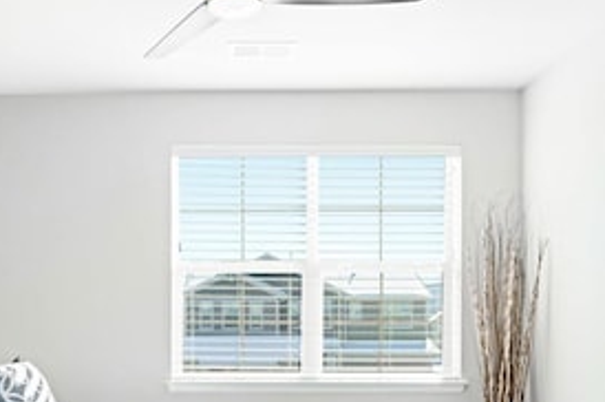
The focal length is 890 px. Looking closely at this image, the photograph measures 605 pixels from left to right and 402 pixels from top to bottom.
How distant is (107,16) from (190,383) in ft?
7.12

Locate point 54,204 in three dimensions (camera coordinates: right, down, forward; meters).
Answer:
(-1.45, 0.02, 5.13)

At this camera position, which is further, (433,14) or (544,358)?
(544,358)

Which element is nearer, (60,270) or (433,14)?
(433,14)

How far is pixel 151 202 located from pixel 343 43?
153 cm

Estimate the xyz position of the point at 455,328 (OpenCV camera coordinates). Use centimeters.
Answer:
(89, 75, 524)

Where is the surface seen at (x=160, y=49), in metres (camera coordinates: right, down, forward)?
(-0.54, -0.56, 3.38)

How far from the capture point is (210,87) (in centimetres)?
515

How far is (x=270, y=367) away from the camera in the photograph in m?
5.18

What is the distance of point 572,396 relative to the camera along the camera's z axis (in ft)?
14.4

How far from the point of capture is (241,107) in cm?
526

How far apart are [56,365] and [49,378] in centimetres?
9

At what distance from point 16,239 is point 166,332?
1034 mm

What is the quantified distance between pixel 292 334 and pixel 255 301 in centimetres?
30

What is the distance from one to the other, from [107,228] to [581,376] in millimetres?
2694

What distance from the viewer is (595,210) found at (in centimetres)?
422

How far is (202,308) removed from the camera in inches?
205

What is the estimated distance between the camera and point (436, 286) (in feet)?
17.4

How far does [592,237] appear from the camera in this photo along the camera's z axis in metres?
4.24

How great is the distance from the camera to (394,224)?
17.5ft
